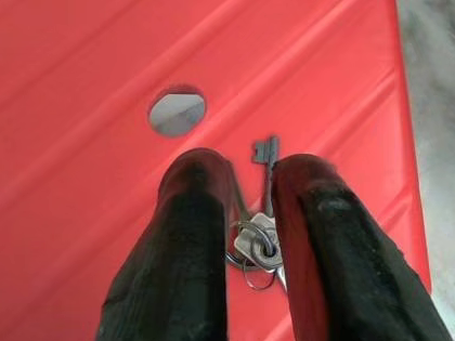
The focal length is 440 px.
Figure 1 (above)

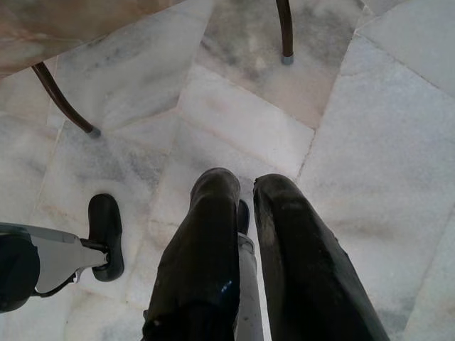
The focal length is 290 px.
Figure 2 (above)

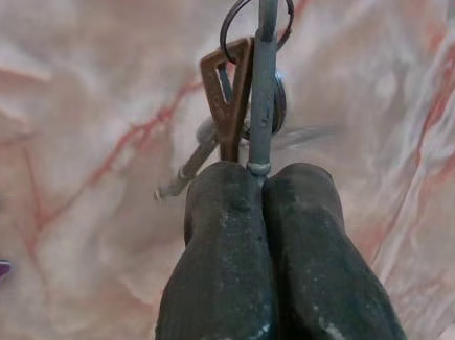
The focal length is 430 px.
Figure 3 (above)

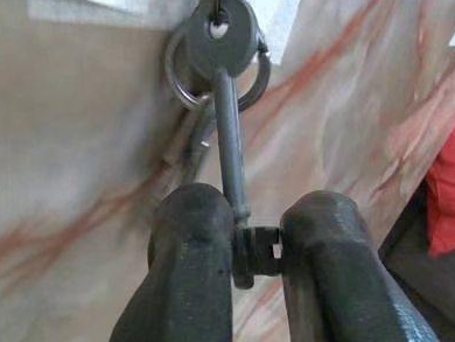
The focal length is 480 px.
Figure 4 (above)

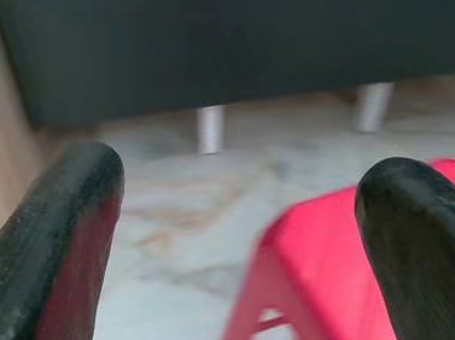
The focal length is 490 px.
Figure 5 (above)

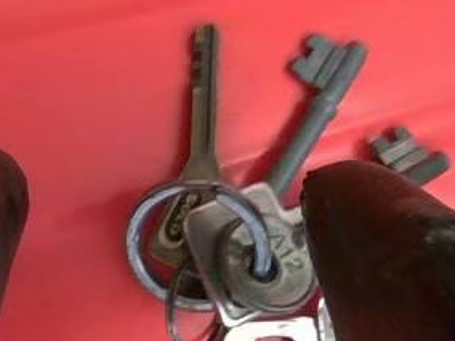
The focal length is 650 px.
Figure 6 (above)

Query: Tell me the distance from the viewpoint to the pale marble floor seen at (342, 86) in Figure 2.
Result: 62.5 cm
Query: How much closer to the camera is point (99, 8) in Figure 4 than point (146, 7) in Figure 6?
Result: 3.6 cm
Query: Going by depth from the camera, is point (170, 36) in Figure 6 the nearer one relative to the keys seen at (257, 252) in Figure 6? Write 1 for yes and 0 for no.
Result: 0
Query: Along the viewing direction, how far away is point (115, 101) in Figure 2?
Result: 66.3 cm
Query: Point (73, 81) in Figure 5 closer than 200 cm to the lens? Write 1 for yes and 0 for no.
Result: 1
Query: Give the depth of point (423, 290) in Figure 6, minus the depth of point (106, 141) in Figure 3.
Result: -13.6 cm
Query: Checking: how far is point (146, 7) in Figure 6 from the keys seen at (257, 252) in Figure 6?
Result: 5.8 cm
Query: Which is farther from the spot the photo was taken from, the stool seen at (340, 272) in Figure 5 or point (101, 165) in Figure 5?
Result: the stool seen at (340, 272) in Figure 5
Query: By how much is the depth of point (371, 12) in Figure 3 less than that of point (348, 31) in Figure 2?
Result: 34.5 cm
